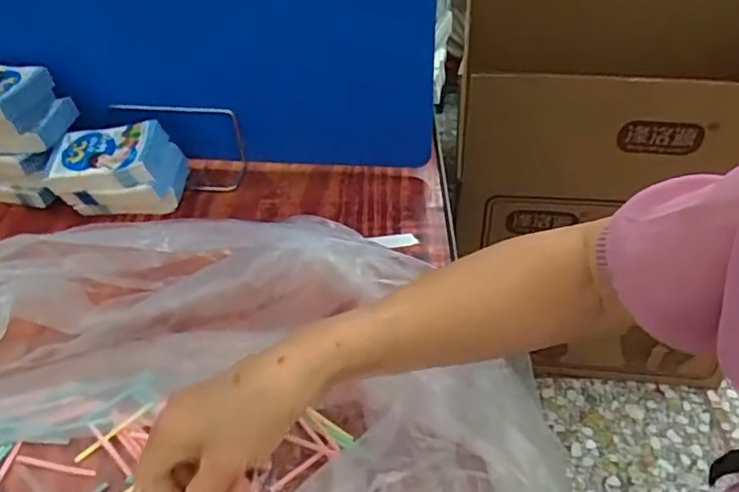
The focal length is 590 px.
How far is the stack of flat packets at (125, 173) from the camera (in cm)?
62.0
